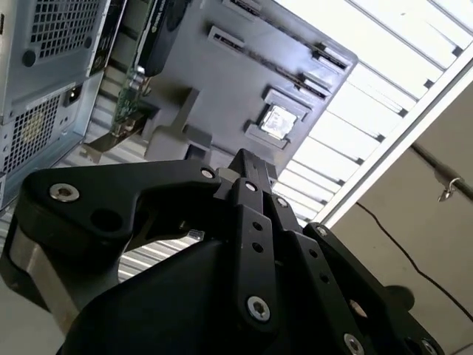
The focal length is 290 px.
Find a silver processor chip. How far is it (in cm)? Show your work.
Position in the image: (278, 121)
Opposite edges: (265, 114), (291, 129)
Span in the image = sqrt((291 - 265)**2 + (129 - 114)**2) = 30 px
True span ~ 3.6 cm
Depth = focal length * true span / span in the image = 290 * 3.6 / 30 = 34.8 cm
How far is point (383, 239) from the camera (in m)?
1.557
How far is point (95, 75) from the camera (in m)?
0.328
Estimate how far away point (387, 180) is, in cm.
133.7
